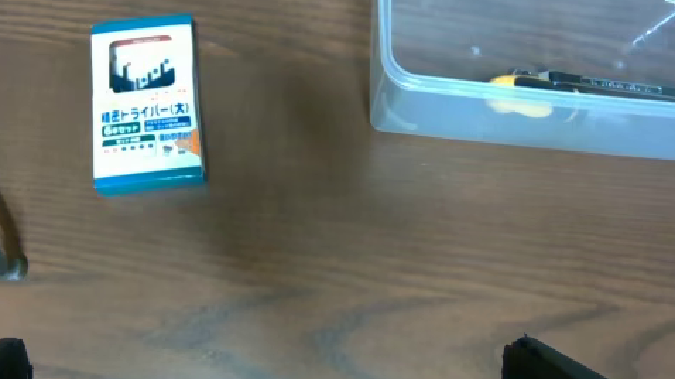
Taken left-right from the claw, the blue-and-white box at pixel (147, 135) is located 10cm left.
From the lens, the container at pixel (603, 10) is about 39cm away.
Seen from the wrist camera, the container at pixel (603, 10) is offset from the fingertips by 27cm right.
For the jaws to point directly at the container at pixel (603, 10), the camera frame direction is up.
The z-distance from the camera to the blue-and-white box is 33cm.
